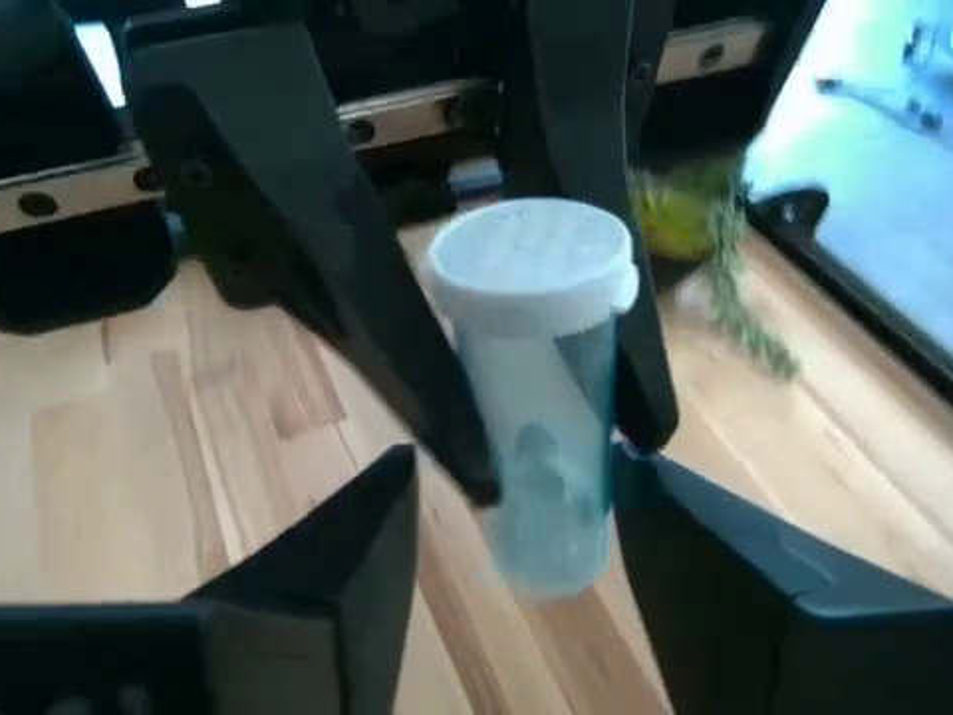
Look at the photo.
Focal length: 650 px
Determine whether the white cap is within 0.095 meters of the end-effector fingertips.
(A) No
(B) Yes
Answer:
(B)
